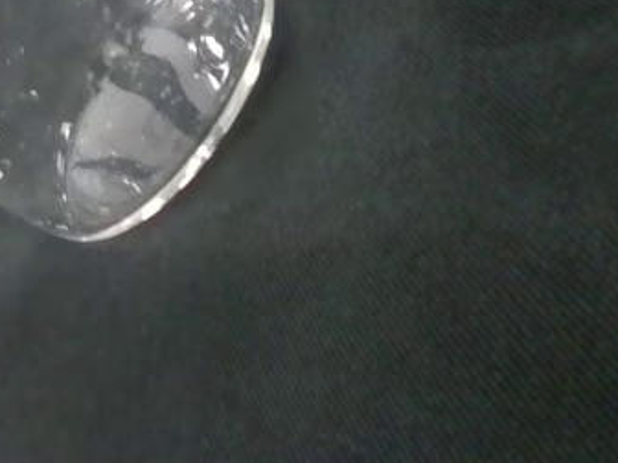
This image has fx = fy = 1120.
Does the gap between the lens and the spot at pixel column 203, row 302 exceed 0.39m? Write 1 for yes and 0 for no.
0
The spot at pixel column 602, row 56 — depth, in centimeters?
Maybe 13.1cm.
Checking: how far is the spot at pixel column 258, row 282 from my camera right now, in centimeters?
I'd say 15.5cm.
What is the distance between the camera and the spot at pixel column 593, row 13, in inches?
5.3in or so.
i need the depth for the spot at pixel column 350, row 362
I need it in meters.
Looks like 0.134m.
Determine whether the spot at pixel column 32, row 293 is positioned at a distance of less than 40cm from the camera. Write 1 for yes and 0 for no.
1
